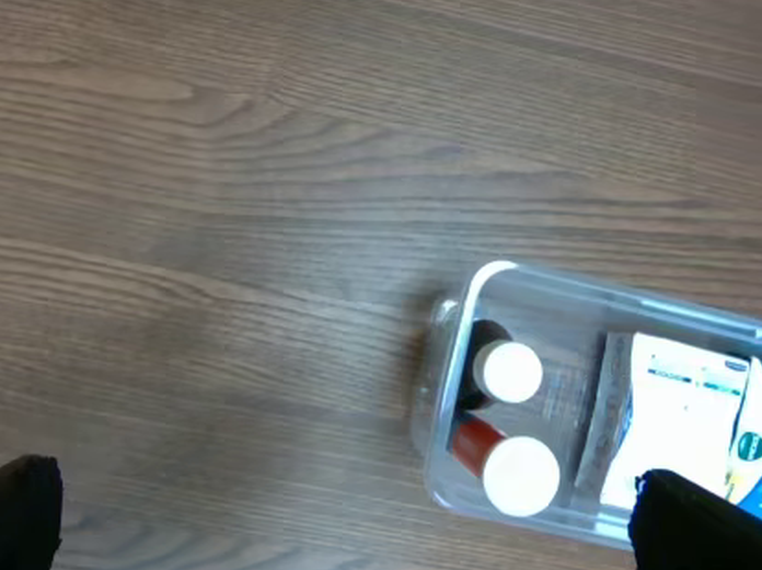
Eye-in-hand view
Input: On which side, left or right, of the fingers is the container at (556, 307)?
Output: right
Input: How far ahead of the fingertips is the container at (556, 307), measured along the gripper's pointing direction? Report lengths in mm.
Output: about 293 millimetres
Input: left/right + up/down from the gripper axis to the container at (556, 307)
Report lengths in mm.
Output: right: 146 millimetres, down: 128 millimetres
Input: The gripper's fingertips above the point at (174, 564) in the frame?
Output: yes
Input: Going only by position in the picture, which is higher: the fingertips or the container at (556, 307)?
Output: the container at (556, 307)
